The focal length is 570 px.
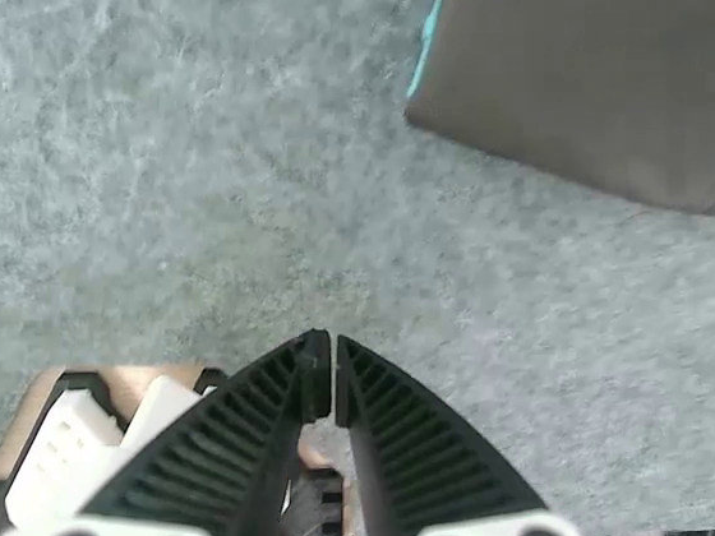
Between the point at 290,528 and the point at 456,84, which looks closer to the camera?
the point at 456,84

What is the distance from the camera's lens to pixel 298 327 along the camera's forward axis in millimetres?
233

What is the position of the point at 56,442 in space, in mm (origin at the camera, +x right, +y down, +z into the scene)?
(-114, 66, 224)

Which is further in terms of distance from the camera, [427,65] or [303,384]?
[427,65]

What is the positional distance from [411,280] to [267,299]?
0.058m

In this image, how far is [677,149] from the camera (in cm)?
18.3

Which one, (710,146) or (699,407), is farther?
(699,407)

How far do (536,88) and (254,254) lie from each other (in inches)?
4.61

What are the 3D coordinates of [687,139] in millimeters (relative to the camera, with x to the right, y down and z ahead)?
(106, -41, 182)

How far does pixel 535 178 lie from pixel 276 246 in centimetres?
10.3

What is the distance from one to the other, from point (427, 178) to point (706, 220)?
0.382ft

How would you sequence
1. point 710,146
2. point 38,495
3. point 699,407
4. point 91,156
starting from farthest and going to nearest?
1. point 699,407
2. point 38,495
3. point 91,156
4. point 710,146

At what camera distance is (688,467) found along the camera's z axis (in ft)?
0.886

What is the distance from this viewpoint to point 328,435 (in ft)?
0.817

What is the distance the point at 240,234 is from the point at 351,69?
73 mm

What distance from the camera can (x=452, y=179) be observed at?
21.7 cm

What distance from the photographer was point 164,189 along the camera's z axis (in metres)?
0.211

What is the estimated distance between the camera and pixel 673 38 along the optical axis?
173mm

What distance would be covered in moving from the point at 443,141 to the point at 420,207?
0.026 m

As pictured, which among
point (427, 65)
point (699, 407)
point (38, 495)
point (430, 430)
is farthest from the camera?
point (699, 407)

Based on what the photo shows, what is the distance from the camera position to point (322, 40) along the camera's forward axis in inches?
7.80

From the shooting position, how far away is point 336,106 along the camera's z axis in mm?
205

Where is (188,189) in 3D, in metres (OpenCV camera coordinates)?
(-0.062, -0.029, 0.212)
